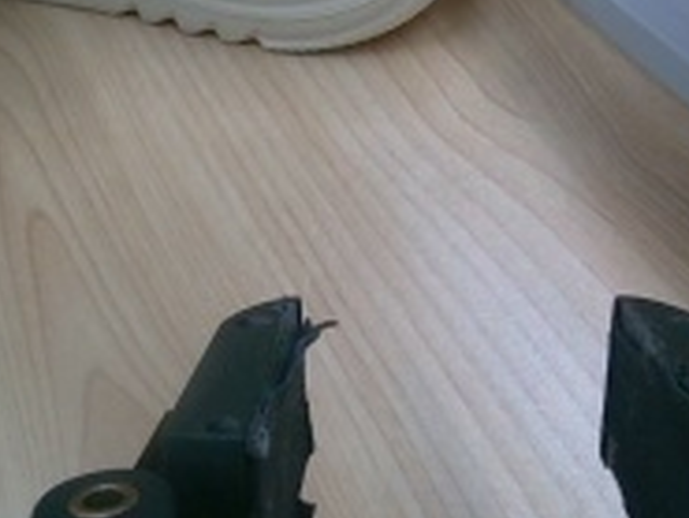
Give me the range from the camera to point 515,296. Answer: 192 mm
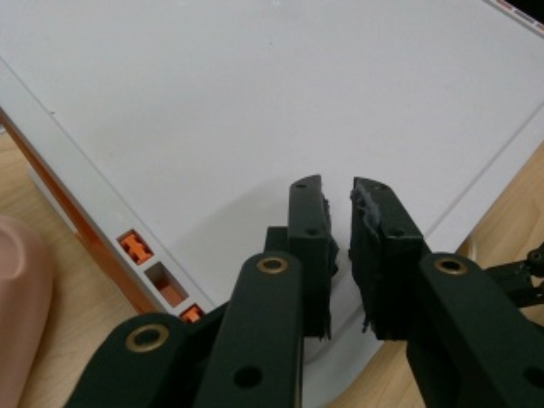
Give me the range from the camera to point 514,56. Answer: 178 mm
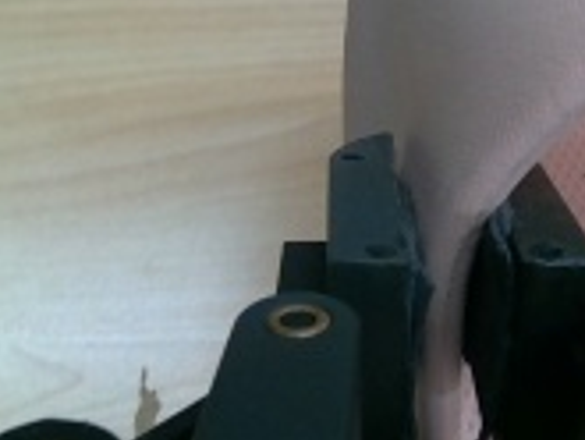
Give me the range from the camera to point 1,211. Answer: 262 mm
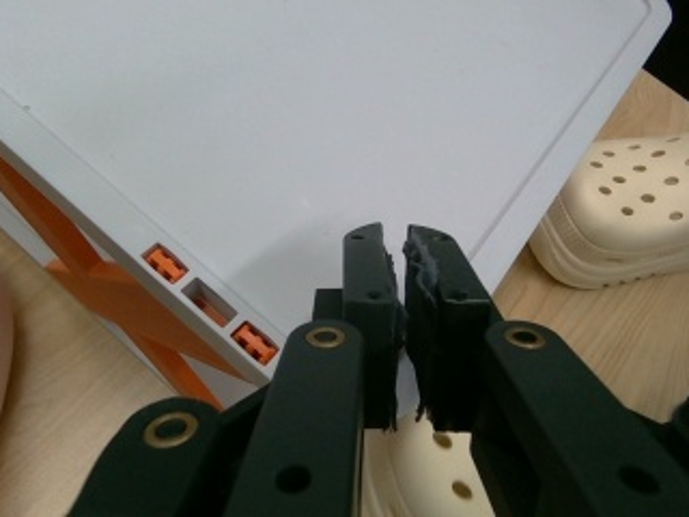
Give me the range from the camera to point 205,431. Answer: 57 mm
